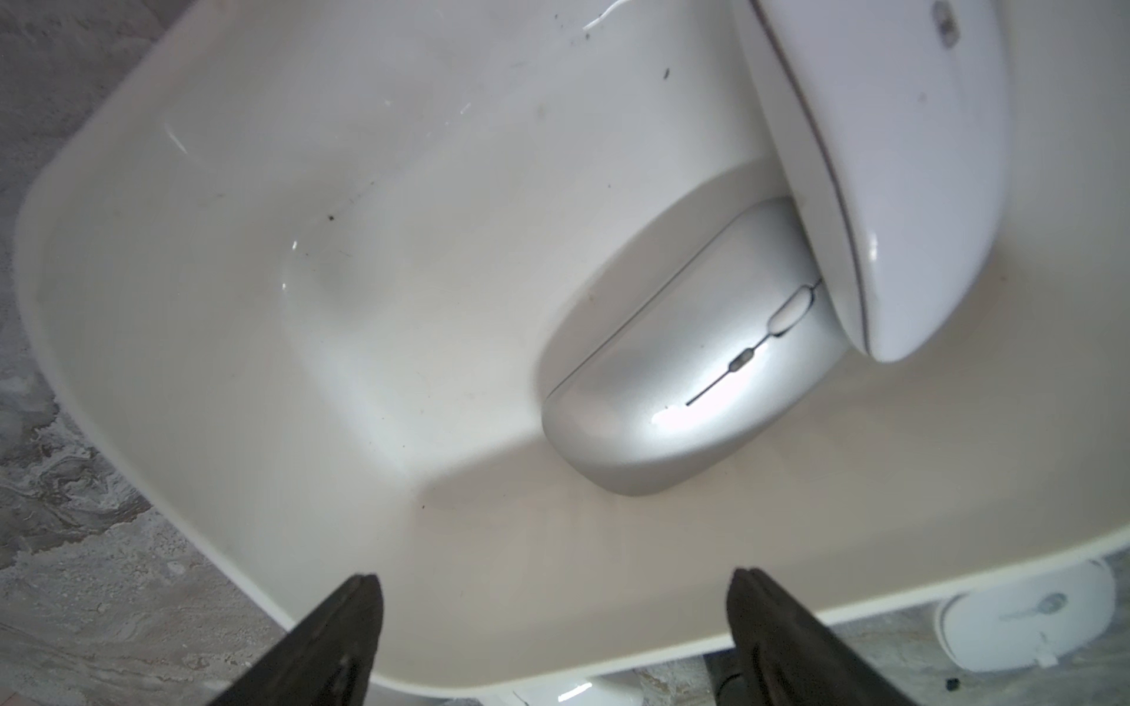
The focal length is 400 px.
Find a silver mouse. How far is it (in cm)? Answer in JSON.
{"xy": [684, 378], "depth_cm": 13.6}
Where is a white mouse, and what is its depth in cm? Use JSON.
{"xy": [886, 153], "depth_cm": 8.9}
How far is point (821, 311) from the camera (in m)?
0.124
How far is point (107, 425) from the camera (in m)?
0.105
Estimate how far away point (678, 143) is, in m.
0.118
